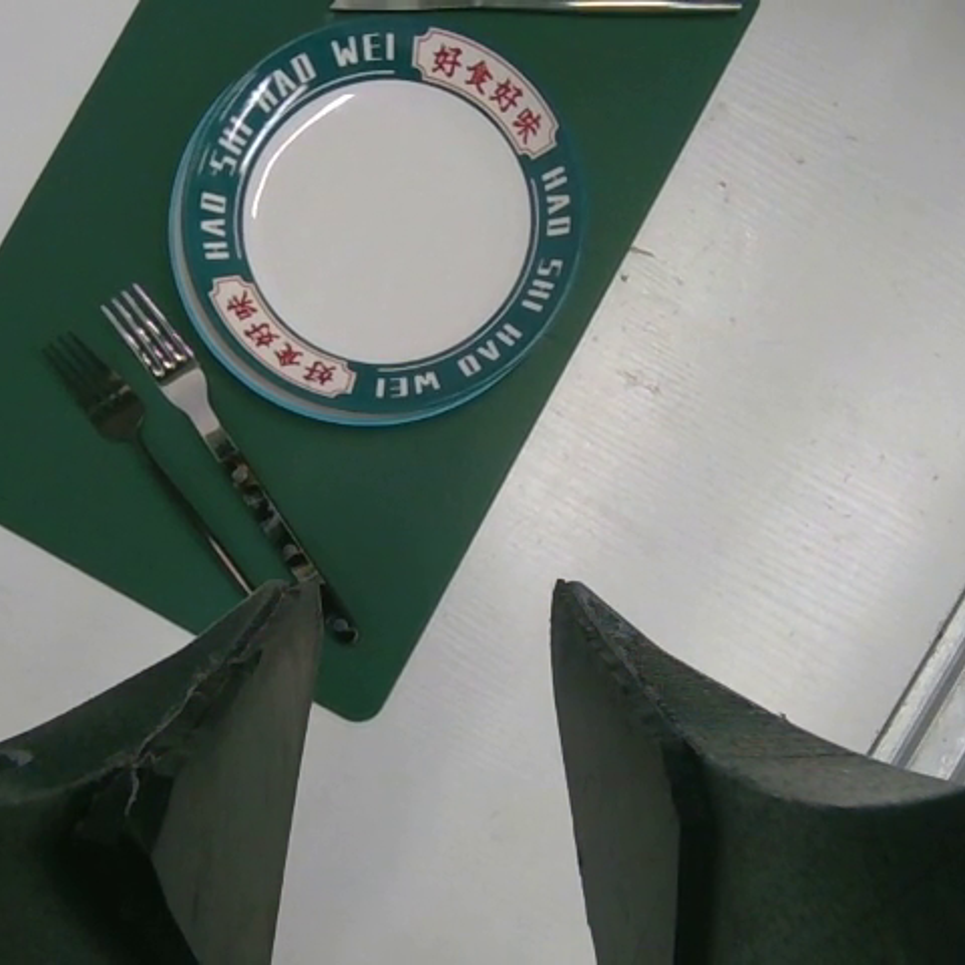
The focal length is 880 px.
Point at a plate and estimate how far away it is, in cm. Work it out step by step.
Pixel: (384, 224)
Edges: (229, 369), (523, 75)
Size in the image = sqrt((523 - 229)**2 + (369 - 75)**2) = 416 px
Actual size ~ 20.8 cm
Distance from the camera = focal length * actual size / size in the image = 880 * 20.8 / 416 = 44.0 cm
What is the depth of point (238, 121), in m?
0.44
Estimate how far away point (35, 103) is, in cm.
45.6
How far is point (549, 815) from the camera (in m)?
0.45
